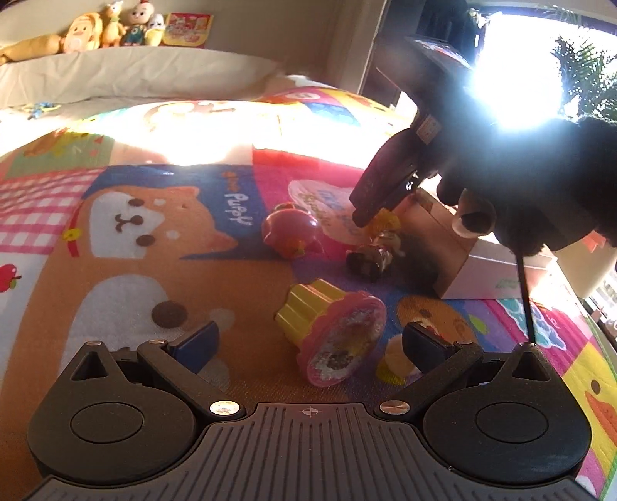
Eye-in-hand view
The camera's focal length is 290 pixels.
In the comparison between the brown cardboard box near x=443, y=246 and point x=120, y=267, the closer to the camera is point x=120, y=267.
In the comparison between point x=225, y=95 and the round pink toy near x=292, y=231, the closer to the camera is the round pink toy near x=292, y=231.
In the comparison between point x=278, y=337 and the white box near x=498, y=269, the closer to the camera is point x=278, y=337.
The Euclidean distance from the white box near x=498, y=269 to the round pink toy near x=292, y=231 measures 20.3 cm.
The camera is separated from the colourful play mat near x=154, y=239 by 20.9 cm.
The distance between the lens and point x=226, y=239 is 23.6 cm.
